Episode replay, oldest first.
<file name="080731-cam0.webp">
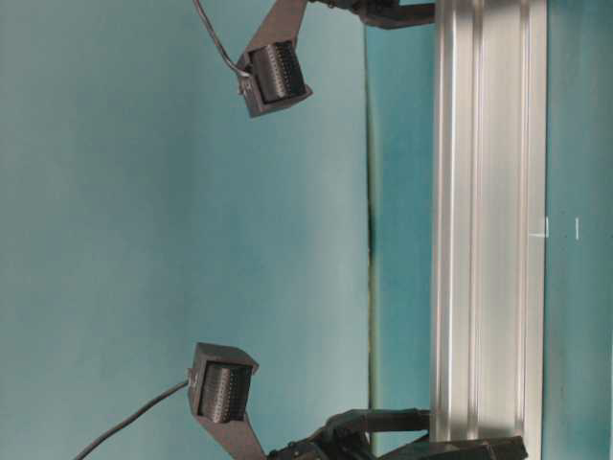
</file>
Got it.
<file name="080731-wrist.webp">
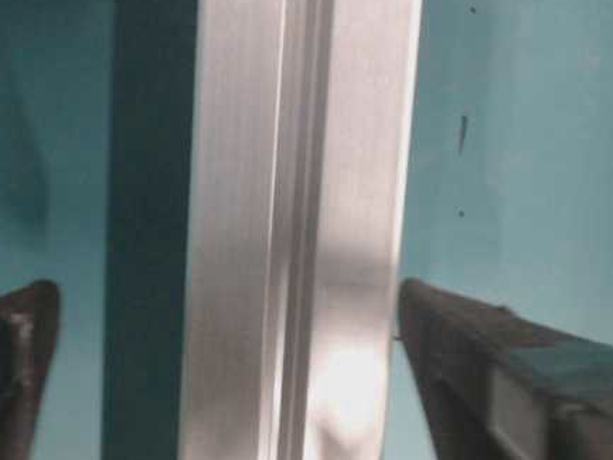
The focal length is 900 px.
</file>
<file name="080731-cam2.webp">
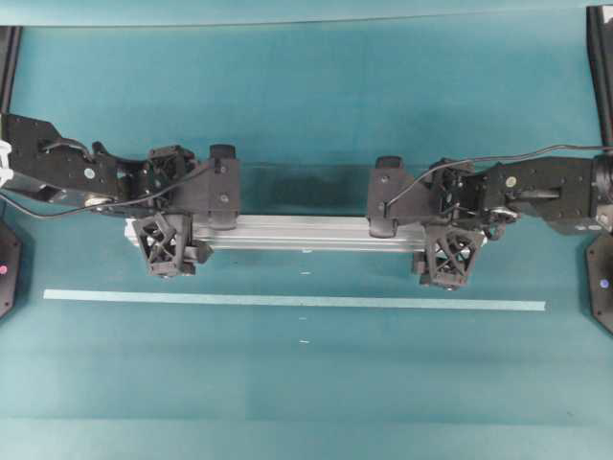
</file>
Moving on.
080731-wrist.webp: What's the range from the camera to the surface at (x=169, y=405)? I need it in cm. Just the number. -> 16.6
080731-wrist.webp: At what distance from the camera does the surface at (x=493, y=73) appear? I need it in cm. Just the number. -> 16.4
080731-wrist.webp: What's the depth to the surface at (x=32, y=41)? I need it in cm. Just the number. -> 15.3
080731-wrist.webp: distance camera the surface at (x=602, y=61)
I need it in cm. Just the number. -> 16.5
